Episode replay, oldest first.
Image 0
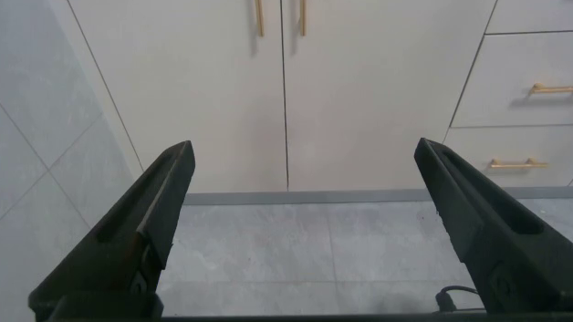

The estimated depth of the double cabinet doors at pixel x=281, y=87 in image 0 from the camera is 68 cm.
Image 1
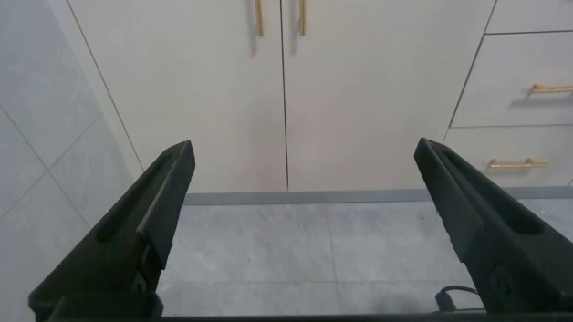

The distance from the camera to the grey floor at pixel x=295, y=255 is 86 cm.
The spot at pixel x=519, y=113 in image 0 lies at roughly 73 cm from the camera.
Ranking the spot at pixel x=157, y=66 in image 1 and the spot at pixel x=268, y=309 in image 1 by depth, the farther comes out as the spot at pixel x=268, y=309 in image 1.
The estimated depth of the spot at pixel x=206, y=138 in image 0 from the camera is 76 cm.
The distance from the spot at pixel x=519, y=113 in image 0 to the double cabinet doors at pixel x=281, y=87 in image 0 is 60 cm.
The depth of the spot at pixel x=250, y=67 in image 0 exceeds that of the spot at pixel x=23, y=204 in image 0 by 16 cm.
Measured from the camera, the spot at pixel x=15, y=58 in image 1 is 48 cm away.
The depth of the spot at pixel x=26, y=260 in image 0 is 48 cm.
